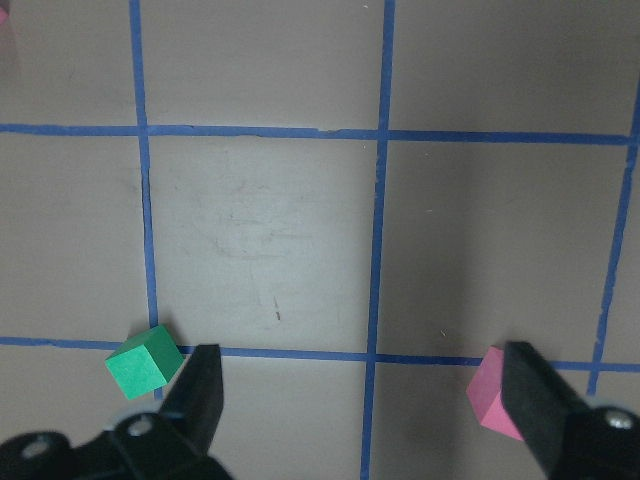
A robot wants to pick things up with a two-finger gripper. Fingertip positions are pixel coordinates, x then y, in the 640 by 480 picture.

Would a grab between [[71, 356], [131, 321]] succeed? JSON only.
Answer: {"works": false, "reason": "misses"}

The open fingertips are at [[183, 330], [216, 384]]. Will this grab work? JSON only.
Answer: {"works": false, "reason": "misses"}

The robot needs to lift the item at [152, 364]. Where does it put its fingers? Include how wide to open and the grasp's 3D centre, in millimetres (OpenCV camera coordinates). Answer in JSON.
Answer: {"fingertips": [[129, 323], [163, 392]], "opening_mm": 85, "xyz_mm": [-194, 129, 500]}

